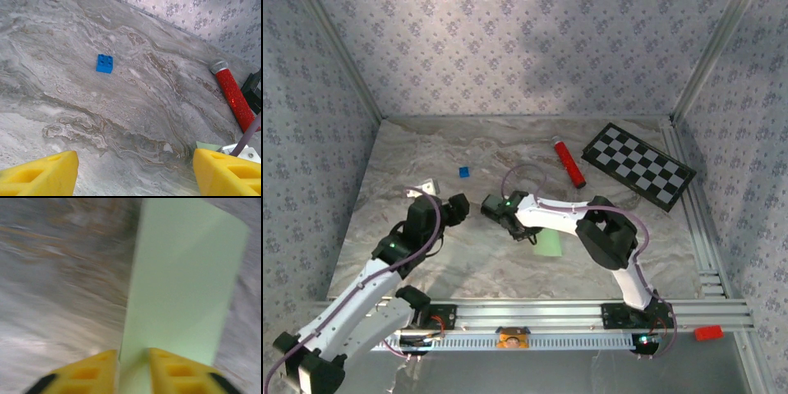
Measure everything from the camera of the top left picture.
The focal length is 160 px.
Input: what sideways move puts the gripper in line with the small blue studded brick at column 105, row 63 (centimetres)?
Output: Left: 6.1 cm.
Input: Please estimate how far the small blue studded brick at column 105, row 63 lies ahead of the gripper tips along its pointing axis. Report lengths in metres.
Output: About 0.259 m.
